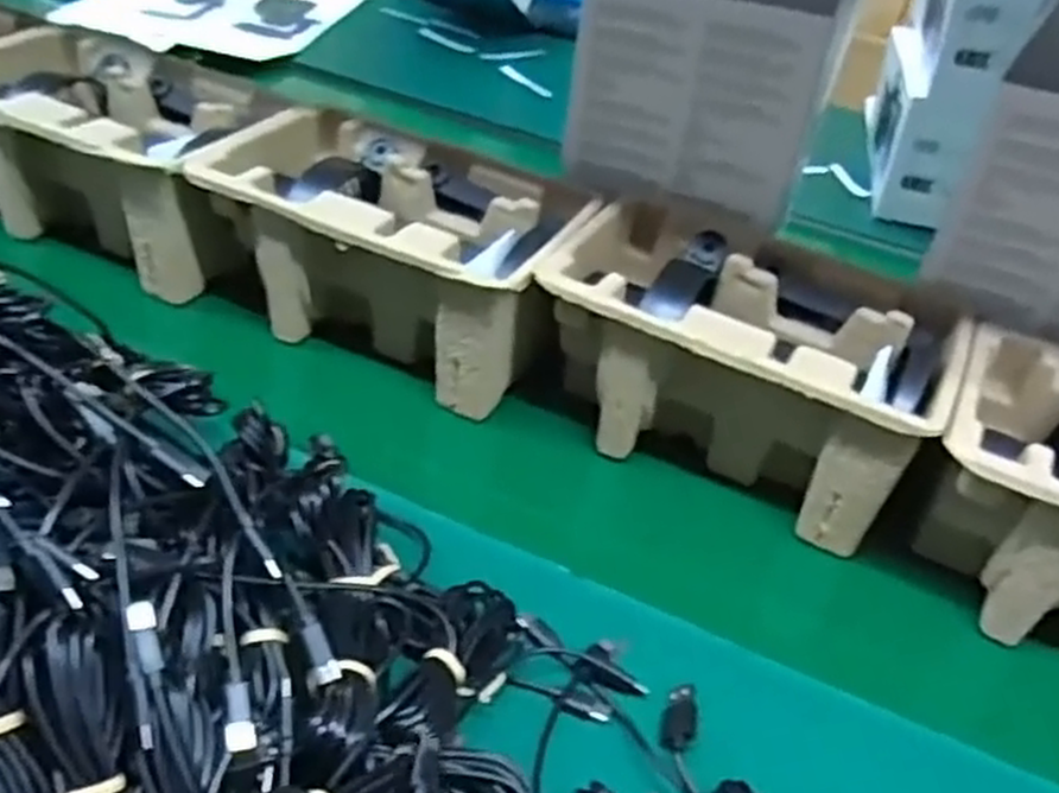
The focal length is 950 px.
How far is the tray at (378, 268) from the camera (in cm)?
61.9
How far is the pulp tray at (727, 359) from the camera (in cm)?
56.1
